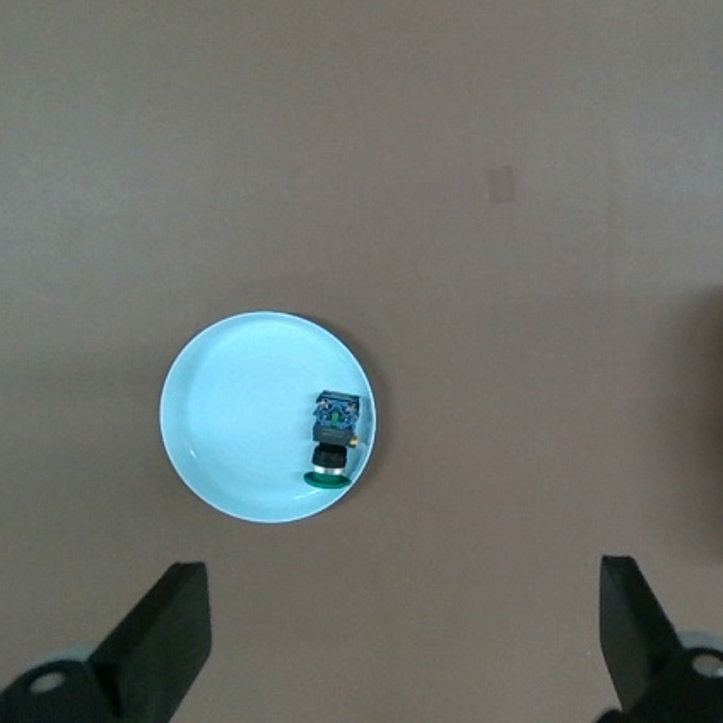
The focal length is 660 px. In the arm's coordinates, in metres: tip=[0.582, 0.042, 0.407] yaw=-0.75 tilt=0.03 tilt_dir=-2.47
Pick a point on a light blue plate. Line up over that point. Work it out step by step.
Light blue plate: at (245, 382)
Going straight down, the gripper lands at: (440, 337)
Error right in the picture ≈ -0.171 m
Error up in the picture ≈ -0.035 m
Picture right, in the arm's axes = (cos(yaw), sin(yaw)) = (cos(-0.75), sin(-0.75)) = (0.732, -0.682)
Picture up, in the arm's axes = (-sin(yaw), cos(yaw)) = (0.682, 0.732)
Move = error right × picture right + error up × picture up = -0.171 × (0.732, -0.682) + (-0.035) × (0.682, 0.732) = (-0.149, 0.091) m
Goal = tip + move = (0.582, 0.042) + (-0.149, 0.091) = (0.433, 0.133) m
Distance to move = √((-0.149)² + 0.091²) = 0.175 m
Lined up before moving (within 0.02 m)? 0.175 ≥ 0.02, so no
